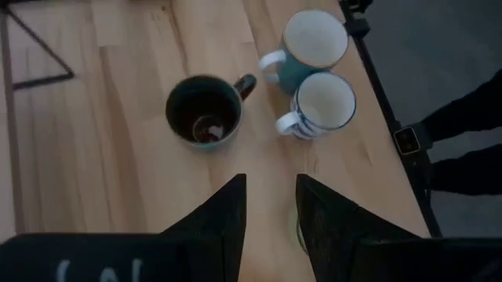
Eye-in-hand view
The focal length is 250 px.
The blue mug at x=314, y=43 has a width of 8.0 centimeters.
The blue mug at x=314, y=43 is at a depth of 35.5 centimeters.
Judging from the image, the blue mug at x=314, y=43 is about 12.9 centimeters long.
